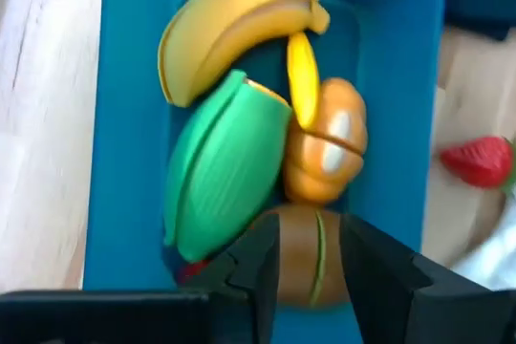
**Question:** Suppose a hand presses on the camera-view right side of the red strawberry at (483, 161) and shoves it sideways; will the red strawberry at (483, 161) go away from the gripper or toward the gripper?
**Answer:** toward the gripper

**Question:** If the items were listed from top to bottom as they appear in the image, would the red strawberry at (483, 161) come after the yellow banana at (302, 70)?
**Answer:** yes

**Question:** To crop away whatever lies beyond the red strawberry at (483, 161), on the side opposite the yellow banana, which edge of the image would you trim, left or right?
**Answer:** right

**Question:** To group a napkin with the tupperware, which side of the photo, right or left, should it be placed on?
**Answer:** right

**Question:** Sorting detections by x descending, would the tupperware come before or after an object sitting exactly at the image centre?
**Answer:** before

